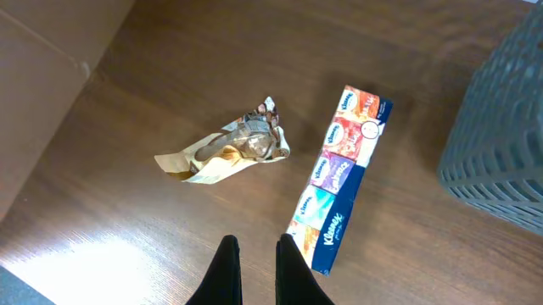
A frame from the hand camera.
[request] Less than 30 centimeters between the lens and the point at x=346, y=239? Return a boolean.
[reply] False
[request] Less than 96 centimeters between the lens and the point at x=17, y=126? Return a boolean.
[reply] True
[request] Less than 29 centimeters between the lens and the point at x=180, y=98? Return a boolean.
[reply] False
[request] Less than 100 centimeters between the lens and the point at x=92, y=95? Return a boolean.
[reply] True
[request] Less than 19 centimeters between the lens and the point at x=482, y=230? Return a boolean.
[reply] False
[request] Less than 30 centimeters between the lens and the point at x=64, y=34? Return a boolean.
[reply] False
